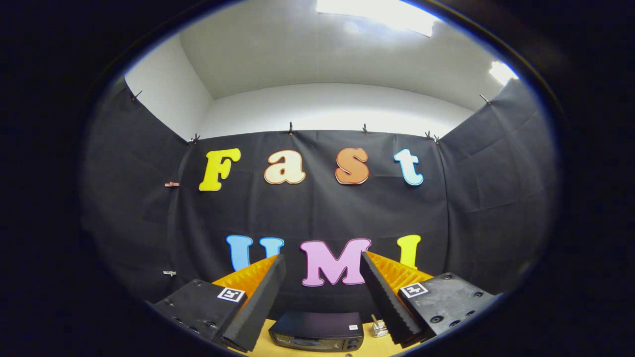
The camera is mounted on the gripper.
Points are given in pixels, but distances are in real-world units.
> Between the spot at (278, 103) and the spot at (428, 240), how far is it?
about 221.0cm
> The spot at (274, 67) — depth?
about 156.1cm
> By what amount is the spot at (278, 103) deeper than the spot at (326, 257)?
about 104.9cm
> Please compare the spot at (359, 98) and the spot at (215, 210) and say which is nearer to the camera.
the spot at (215, 210)
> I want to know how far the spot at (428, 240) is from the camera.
about 75.4cm
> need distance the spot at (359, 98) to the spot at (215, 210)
about 210.3cm
